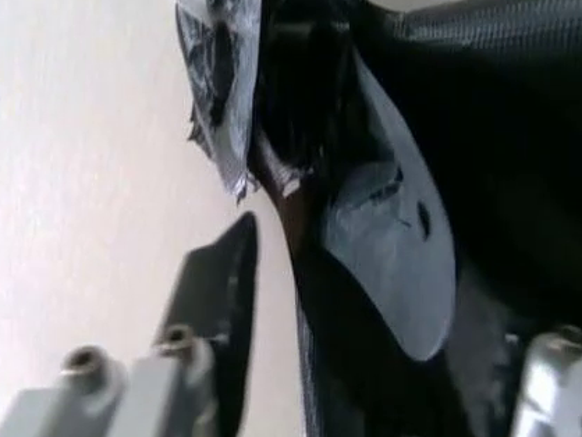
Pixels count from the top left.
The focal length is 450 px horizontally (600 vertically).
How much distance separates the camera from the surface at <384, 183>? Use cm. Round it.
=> 12 cm
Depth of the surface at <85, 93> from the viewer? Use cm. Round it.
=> 24 cm
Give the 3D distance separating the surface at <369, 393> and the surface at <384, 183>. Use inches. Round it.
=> 2 in
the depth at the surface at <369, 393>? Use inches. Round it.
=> 5 in
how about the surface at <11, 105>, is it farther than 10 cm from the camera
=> yes
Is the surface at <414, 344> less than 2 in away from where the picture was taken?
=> no
